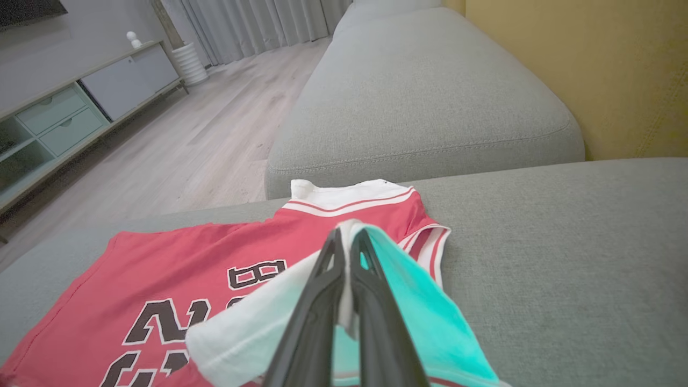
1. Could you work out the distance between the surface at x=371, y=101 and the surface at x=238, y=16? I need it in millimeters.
Straight-line distance, the surface at x=371, y=101 to the surface at x=238, y=16: 3443 mm.
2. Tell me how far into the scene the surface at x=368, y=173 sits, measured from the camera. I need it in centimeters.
Along the camera's viewing axis, the surface at x=368, y=173 is 44.3 cm out.
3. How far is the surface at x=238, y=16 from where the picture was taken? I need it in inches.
The surface at x=238, y=16 has a depth from the camera of 116.8 in.
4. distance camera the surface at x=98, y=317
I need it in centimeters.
Along the camera's viewing axis, the surface at x=98, y=317 is 25.5 cm out.
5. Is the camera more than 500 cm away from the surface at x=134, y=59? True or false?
False
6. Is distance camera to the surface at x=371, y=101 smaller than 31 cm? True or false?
False
